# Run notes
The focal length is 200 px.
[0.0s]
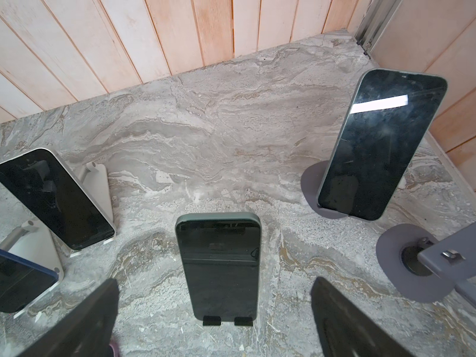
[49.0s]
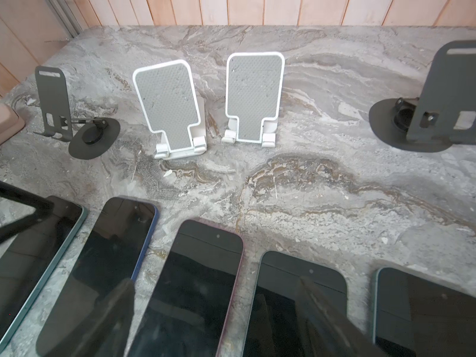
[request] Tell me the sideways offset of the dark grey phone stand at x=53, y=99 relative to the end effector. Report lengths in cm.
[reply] Laterally, the dark grey phone stand at x=53, y=99 lies away from the gripper tips by 20.1 cm left.
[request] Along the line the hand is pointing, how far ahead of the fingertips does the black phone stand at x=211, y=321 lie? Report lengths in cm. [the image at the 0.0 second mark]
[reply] The forward offset of the black phone stand at x=211, y=321 from the gripper's fingertips along the tool axis is 7.3 cm.
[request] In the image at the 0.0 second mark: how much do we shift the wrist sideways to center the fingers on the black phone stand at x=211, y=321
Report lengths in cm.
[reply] In the left-right direction, the black phone stand at x=211, y=321 is displaced from the claw by 0.1 cm left.
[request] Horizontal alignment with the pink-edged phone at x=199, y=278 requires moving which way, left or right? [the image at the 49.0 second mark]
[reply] To grasp the pink-edged phone at x=199, y=278, the jaws have to slide left.
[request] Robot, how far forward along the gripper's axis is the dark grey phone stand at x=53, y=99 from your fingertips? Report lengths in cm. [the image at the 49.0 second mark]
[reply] Looking down the gripper's axis, the fingertips are behind the dark grey phone stand at x=53, y=99 by 20.9 cm.
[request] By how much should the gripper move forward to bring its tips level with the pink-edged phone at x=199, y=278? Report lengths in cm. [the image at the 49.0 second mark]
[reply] Counting only the direction the gripper points, the pink-edged phone at x=199, y=278 is ahead of the jaw tips by 6.4 cm.
